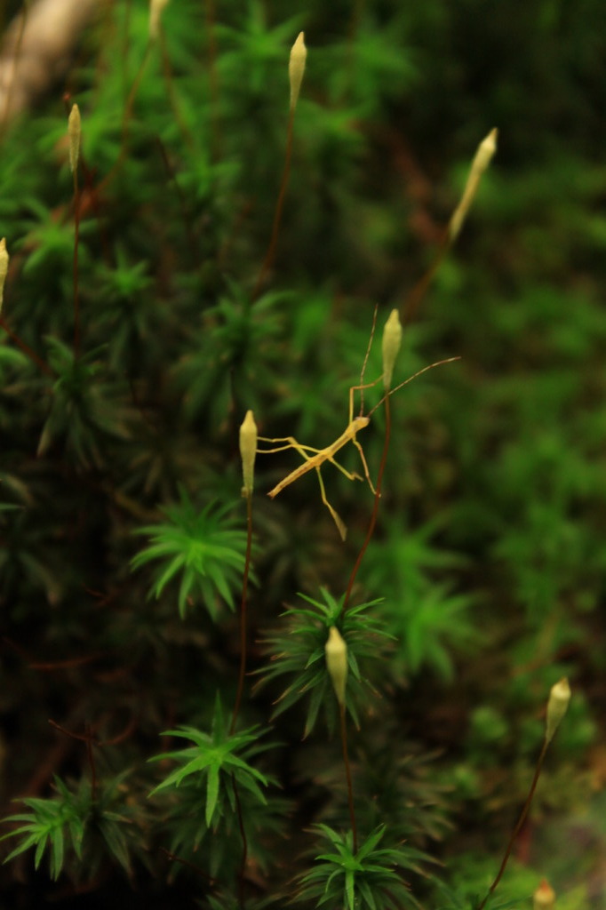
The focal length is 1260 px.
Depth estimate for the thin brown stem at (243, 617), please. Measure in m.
Approx. 0.081m
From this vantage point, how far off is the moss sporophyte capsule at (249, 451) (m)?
Approx. 0.081m
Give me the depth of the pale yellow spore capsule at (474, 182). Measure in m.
Approx. 0.094m
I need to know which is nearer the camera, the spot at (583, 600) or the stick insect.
The stick insect
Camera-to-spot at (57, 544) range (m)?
Approx. 0.100m
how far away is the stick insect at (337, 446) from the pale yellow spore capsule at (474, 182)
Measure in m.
Approx. 0.022m
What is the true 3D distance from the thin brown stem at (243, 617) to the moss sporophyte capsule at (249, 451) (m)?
Approx. 0.011m
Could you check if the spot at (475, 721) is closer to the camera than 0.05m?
No
